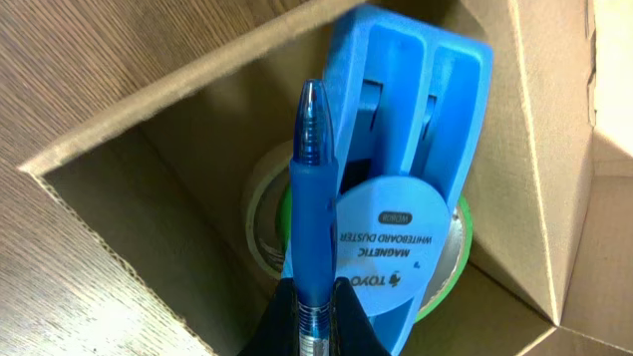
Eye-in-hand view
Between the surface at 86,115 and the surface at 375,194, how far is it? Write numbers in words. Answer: Six inches.
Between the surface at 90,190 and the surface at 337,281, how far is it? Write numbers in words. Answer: Three inches.
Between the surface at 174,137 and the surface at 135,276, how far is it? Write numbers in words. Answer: Four inches.
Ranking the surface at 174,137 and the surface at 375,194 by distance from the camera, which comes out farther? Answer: The surface at 174,137.
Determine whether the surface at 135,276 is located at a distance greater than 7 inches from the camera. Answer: No.
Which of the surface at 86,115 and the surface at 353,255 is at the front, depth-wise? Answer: The surface at 353,255.
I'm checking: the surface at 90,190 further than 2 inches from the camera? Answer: Yes.
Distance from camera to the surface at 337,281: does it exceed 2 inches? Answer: Yes.
